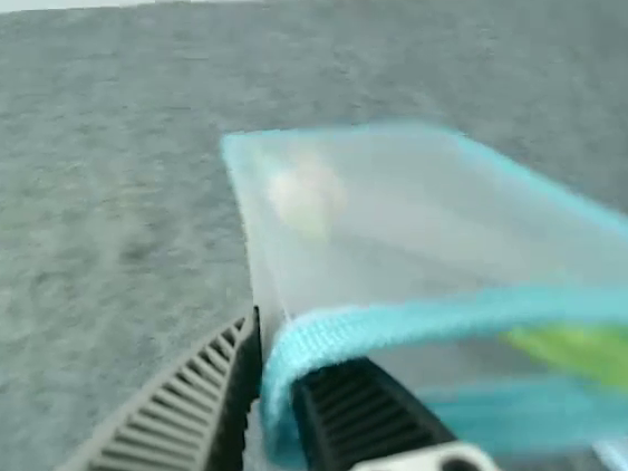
Operator: Compute the norm of the vector from the spot at pixel (x=364, y=70) to the spot at pixel (x=403, y=468). (Unit: mm)
Robot: 279
Operator: What depth does the camera see the spot at pixel (x=22, y=191) at? (Unit: mm)
Robot: 265
Operator: I need the actual distance from the spot at pixel (x=22, y=191) to the spot at pixel (x=80, y=238), not the on-screen one. (Unit: mm)
Robot: 49
Operator: How far from the spot at pixel (x=430, y=111) is the spot at pixel (x=51, y=313)? (Unit: mm)
Robot: 223
Operator: What's the camera's distance to the spot at pixel (x=80, y=238)? (Unit: mm)
Robot: 247
